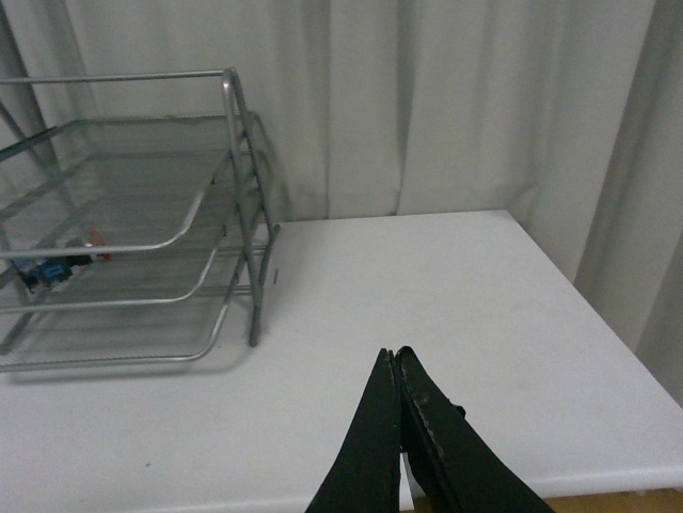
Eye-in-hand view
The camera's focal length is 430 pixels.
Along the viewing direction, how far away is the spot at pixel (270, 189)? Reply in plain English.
In this image, the depth of the spot at pixel (270, 189) is roughly 672 millimetres.

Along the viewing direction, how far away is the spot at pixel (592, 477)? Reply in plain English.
In this image, the depth of the spot at pixel (592, 477) is roughly 335 millimetres.

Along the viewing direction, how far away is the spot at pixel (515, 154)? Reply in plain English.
In this image, the depth of the spot at pixel (515, 154) is roughly 664 millimetres.

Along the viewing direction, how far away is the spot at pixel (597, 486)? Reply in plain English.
In this image, the depth of the spot at pixel (597, 486) is roughly 332 millimetres.

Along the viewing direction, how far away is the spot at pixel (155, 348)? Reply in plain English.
In this image, the depth of the spot at pixel (155, 348) is roughly 464 millimetres.

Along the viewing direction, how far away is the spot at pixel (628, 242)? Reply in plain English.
In this image, the depth of the spot at pixel (628, 242) is roughly 688 millimetres.

